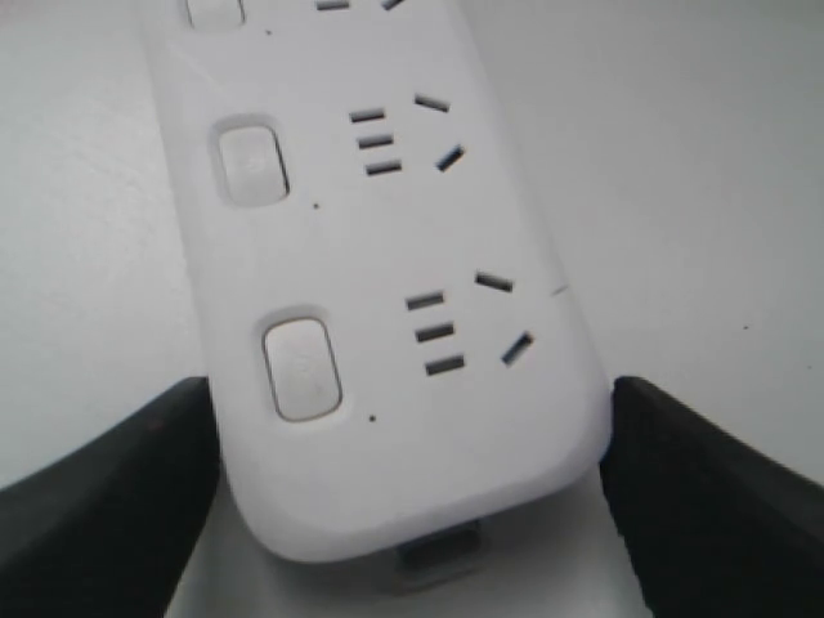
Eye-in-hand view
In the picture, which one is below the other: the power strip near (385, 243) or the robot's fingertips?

the robot's fingertips

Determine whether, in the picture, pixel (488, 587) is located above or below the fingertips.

below

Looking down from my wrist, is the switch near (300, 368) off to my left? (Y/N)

Y

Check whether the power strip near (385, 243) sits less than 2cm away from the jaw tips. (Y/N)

N

